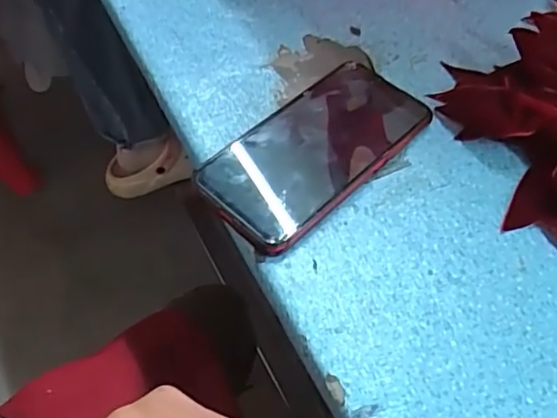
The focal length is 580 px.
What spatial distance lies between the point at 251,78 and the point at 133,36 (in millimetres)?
95

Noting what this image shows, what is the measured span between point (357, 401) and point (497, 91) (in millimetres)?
217

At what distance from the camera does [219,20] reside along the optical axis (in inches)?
17.38

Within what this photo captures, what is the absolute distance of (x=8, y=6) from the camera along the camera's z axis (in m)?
1.06

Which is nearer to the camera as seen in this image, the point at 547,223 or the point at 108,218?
the point at 547,223

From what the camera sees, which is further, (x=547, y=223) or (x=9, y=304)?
(x=9, y=304)

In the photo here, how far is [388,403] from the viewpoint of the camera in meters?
0.28

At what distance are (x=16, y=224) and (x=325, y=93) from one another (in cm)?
96.9

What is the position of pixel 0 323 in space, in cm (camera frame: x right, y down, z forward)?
(-56.6, 23.3, 117.7)

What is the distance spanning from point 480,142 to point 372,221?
0.333 feet

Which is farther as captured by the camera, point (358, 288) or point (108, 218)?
point (108, 218)

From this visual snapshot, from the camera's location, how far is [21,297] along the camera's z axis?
46.47 inches

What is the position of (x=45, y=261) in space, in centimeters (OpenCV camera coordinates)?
(-47.3, 10.7, 117.5)

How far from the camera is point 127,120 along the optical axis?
3.201ft

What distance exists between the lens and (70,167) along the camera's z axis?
116.1 cm

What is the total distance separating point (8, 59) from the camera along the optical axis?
3.989 feet

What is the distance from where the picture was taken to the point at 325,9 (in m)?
0.46

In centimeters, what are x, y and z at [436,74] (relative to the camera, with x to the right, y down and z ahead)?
(11.5, -9.8, 42.3)

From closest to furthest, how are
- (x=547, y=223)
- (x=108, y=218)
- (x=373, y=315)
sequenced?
(x=373, y=315) → (x=547, y=223) → (x=108, y=218)

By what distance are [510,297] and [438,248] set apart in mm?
47

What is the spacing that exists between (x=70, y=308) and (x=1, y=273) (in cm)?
16.6

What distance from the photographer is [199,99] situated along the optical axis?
0.39 m

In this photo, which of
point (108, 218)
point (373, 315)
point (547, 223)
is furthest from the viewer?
point (108, 218)
